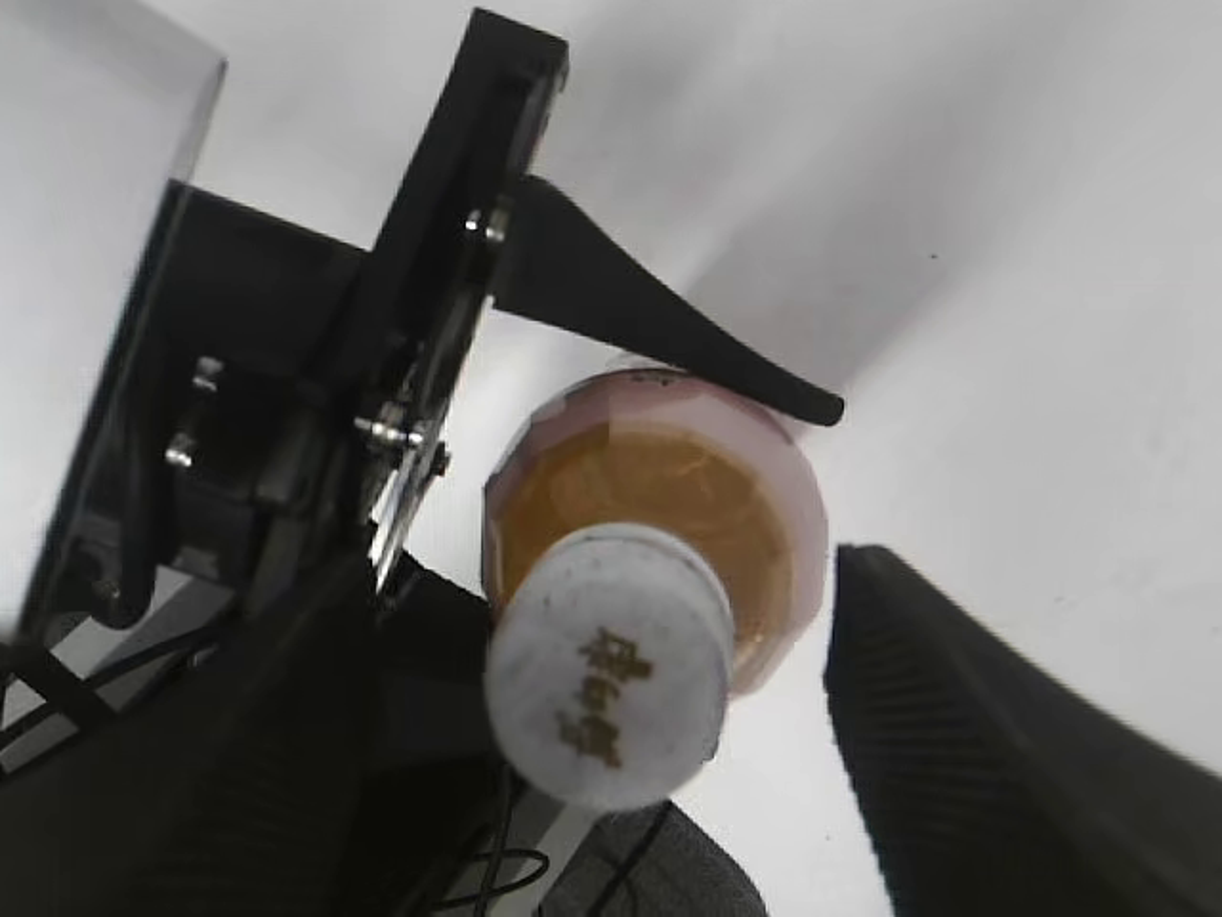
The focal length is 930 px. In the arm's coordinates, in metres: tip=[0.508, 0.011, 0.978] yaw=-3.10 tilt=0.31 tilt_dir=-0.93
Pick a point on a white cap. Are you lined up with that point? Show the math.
White cap: at (613, 644)
Going straight down, the gripper lands at: (606, 619)
Gap right in the image: about 0.002 m
Gap up in the image: about 0.002 m
Image right, in the arm's axes = (cos(yaw), sin(yaw)) = (cos(-3.10), sin(-3.10)) = (-0.999, -0.042)
Image up, in the arm's axes = (-sin(yaw), cos(yaw)) = (0.042, -0.999)
Move = gap right * image right + gap up * image up = 0.002 * (-0.999, -0.042) + 0.002 * (0.042, -0.999) = (-0.002, -0.002) m
New position = tip + move = (0.508, 0.011) + (-0.002, -0.002) = (0.506, 0.009) m
Length of the move = sqrt((-0.002)^2 + (-0.002)^2) = 0.003 m
Lined up (within 0.02 m)? 0.003 < 0.02, so yes
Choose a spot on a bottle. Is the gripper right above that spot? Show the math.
Bottle: at (642, 533)
Going straight down, the gripper lands at: (606, 619)
Gap right in the image: about 0.003 m
Gap up in the image: about 0.011 m
Image right, in the arm's axes = (cos(yaw), sin(yaw)) = (cos(-3.10), sin(-3.10)) = (-0.999, -0.042)
Image up, in the arm's axes = (-sin(yaw), cos(yaw)) = (0.042, -0.999)
Move = gap right * image right + gap up * image up = 0.003 * (-0.999, -0.042) + 0.011 * (0.042, -0.999) = (-0.003, -0.011) m
New position = tip + move = (0.508, 0.011) + (-0.003, -0.011) = (0.505, 0.000) m
Length of the move = sqrt((-0.003)^2 + (-0.011)^2) = 0.011 m
Lined up (within 0.02 m)? 0.011 < 0.02, so yes
